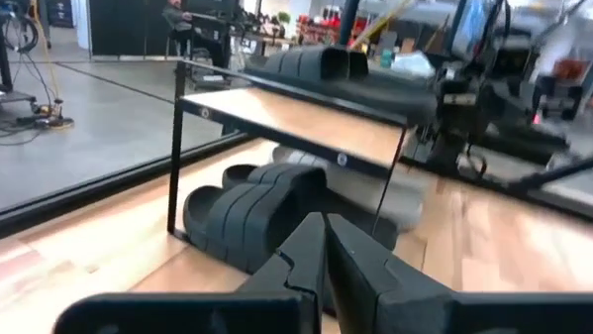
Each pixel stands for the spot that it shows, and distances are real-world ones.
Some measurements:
The vector from pixel [391, 223] to pixel [331, 191] has a length of 9cm.
Straight-line distance, pixel [415, 219] to pixel [489, 221]: 21cm.
Pixel [489, 221] has a depth from the camera of 56cm.
Pixel [357, 237] lies at roughly 8cm from the camera.
Between pixel [513, 91] and pixel [391, 223], the one lying at greater depth is pixel [513, 91].
The camera is separated from pixel [415, 219] by 45cm.
